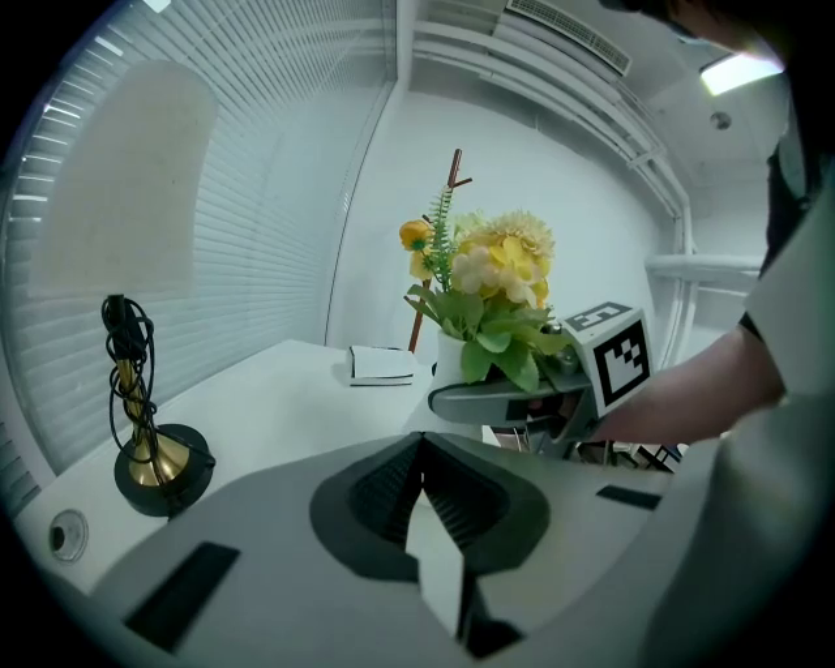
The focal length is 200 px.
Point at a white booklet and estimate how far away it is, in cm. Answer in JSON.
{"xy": [372, 365], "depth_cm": 43.5}
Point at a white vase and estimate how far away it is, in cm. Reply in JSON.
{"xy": [450, 345], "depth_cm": 17.4}
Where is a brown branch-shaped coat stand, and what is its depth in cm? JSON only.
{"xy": [453, 184], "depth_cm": 76.0}
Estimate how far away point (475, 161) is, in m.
1.072
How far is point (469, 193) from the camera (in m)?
1.122
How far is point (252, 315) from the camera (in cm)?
43.4
